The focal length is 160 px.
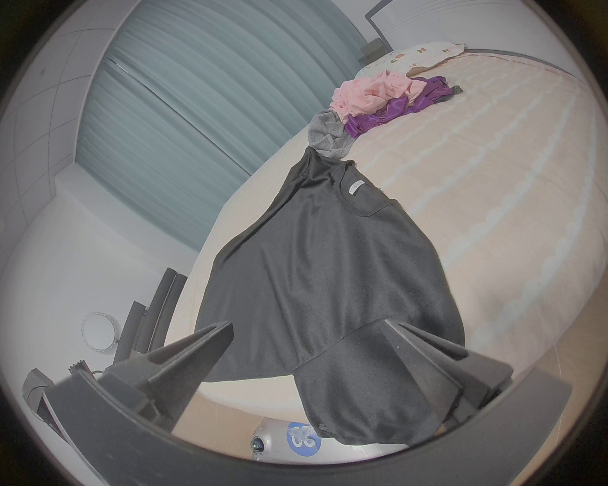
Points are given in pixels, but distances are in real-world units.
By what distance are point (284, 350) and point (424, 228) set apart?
223 millimetres

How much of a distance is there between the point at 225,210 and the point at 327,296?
1.280 meters

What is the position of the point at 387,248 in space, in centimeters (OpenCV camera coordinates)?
(9.5, 0.6, 17.6)

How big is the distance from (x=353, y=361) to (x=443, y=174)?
248 mm

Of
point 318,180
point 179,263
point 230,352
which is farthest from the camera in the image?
point 179,263

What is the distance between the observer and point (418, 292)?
0.127m

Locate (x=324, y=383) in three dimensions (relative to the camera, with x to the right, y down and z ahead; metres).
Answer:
(0.020, 0.140, 0.133)

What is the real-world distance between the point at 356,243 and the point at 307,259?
81 mm

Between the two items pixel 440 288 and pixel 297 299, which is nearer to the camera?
pixel 440 288

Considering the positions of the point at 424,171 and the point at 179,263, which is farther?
the point at 179,263

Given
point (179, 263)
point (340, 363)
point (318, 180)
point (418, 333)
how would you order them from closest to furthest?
1. point (418, 333)
2. point (340, 363)
3. point (318, 180)
4. point (179, 263)

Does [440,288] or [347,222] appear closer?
[440,288]

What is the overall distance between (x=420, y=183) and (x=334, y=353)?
235 mm

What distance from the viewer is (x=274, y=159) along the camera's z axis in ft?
3.357

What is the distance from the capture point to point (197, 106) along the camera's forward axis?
1061mm

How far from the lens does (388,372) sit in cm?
10.6

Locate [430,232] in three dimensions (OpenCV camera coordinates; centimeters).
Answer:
(13.7, -1.1, 15.1)

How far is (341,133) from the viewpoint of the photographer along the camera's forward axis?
378 mm

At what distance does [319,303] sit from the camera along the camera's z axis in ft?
0.640

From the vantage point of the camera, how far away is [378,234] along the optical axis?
195 millimetres

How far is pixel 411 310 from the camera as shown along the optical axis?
12.3 cm

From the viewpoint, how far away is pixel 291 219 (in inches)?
14.17

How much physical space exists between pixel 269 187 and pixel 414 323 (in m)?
0.675
